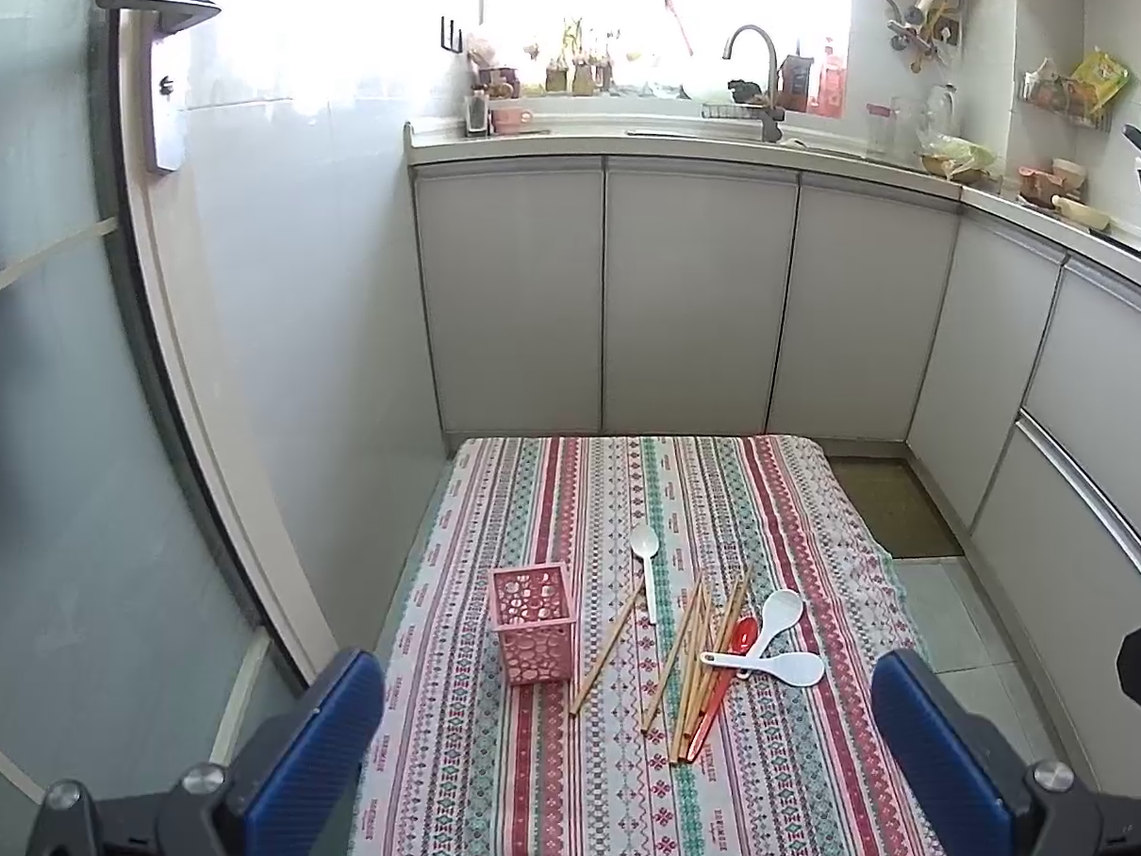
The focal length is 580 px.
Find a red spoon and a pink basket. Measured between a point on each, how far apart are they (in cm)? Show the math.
Red spoon: pixel (743, 639), depth ≈ 57.5 cm
Pink basket: pixel (528, 597), depth ≈ 53.2 cm
Difference across the image ≈ 21.7 cm
Depth difference = 57.5 - 53.2 = 4.3 cm
Straight-line distance = √(difference across the image² + depth difference²) = √(21.7² + 4.3²) = 22.1 cm
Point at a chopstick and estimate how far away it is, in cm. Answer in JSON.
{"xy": [622, 618], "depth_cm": 60.3}
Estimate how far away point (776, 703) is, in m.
0.52
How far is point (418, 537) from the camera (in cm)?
107.3
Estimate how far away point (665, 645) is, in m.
0.58
